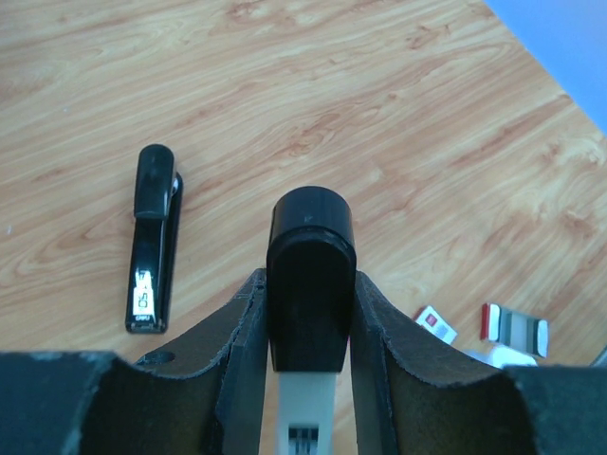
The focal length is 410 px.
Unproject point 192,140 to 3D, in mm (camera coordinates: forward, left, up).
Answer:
(412, 111, 86)

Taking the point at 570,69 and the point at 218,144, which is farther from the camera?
the point at 570,69

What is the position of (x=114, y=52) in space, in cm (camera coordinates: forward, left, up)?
(43.1, 19.7, 18.2)

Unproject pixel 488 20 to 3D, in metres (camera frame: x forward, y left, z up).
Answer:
(0.598, -0.275, 0.308)

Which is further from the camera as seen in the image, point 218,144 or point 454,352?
point 218,144

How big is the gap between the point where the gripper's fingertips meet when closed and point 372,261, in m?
0.265

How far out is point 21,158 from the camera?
0.367m

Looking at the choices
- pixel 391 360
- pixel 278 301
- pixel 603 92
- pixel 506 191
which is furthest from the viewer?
pixel 603 92

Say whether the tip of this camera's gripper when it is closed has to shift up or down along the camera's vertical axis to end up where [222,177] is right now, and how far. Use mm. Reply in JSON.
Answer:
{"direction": "up", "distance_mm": 67}

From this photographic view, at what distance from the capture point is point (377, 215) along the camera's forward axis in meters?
0.427

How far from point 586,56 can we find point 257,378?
69.5cm

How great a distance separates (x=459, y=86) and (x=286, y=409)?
50.6 cm

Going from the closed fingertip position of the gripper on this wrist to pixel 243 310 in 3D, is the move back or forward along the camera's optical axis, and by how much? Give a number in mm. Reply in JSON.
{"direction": "back", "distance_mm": 45}

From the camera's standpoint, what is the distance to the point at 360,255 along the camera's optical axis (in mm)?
405

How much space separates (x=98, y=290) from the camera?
340 millimetres

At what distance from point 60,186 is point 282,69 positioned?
26.2 cm

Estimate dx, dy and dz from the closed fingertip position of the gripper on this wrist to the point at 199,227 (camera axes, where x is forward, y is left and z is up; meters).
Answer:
(0.230, 0.098, 0.018)

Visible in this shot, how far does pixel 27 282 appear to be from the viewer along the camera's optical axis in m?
0.331

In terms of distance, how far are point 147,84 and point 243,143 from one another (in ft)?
0.379

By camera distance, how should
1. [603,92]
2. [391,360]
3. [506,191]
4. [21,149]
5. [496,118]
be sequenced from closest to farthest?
1. [391,360]
2. [21,149]
3. [506,191]
4. [496,118]
5. [603,92]

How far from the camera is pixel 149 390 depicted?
4.3 centimetres

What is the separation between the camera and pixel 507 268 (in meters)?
0.439

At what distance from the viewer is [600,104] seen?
23.43 inches

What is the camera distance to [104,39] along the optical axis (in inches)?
17.09

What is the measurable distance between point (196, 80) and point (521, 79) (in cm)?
43.9

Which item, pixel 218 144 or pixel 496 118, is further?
pixel 496 118

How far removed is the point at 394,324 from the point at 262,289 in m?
0.044
